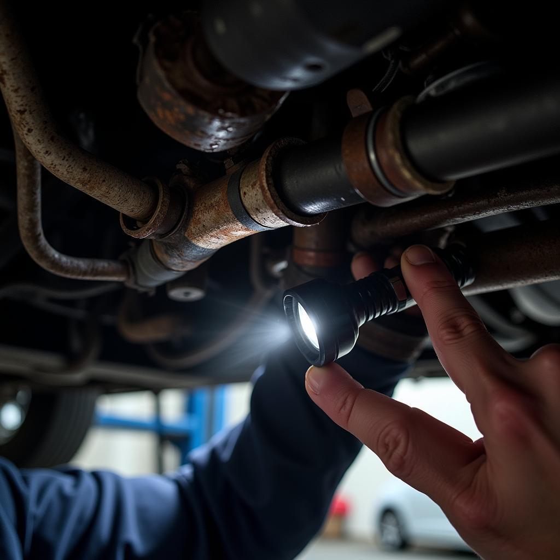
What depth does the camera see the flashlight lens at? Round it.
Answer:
14 in.
